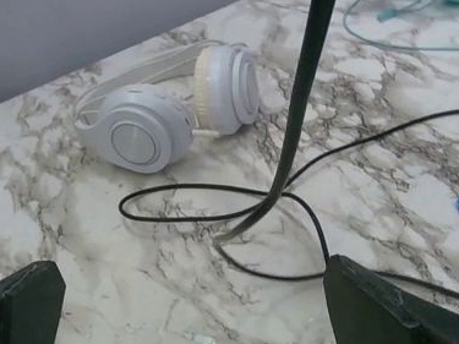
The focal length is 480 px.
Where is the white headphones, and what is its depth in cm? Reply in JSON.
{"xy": [136, 126], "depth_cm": 40.8}
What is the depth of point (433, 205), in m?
0.36
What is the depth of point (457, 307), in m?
0.30
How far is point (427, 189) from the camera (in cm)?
37.6
